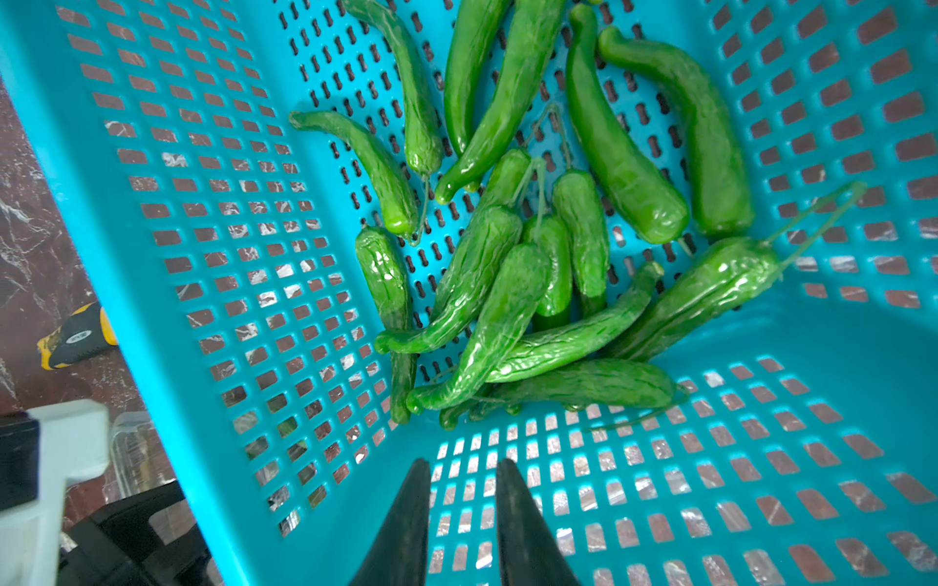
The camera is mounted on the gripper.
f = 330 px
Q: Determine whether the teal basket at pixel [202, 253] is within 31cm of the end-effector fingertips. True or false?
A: true
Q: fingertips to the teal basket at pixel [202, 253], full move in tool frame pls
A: 11.0cm to the left, 3.8cm up, 6.7cm forward
